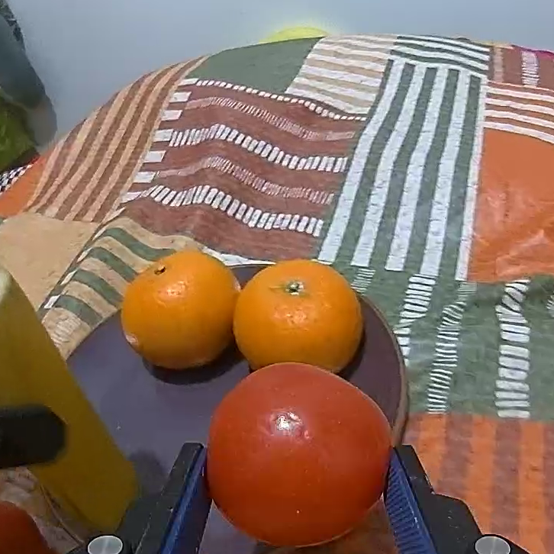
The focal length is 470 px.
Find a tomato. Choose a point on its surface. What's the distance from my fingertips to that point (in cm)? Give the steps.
Where the fingertips would meet: pixel (297, 474), depth ≈ 12.9 cm
Tomato: pixel (301, 449), depth ≈ 10.1 cm
Ahead = object depth - fingertip depth = 10.1 - 12.9 = -2.8 cm
Right of the fingertips ≈ 0.0 cm
Down from the fingertips ≈ -1.3 cm
Straight-line distance = sqrt(ahead^2 + right^2 + down^2) = sqrt((-2.8)^2 + 0.0^2 + (-1.3)^2) = 3.1 cm
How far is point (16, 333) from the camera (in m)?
0.121
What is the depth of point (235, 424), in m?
0.110
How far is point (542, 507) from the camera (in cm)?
17.0
